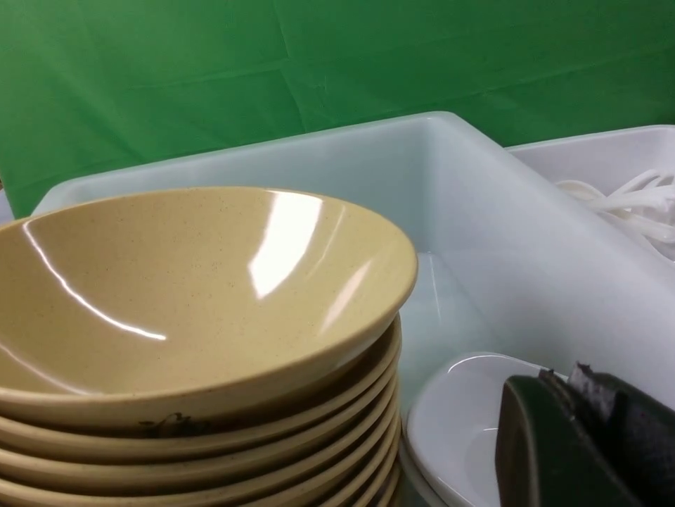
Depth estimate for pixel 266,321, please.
I'd estimate 362 mm.
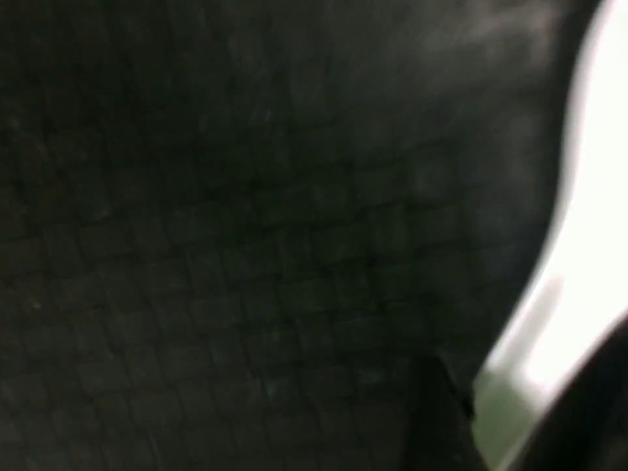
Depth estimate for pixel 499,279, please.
I'd estimate 127 mm.
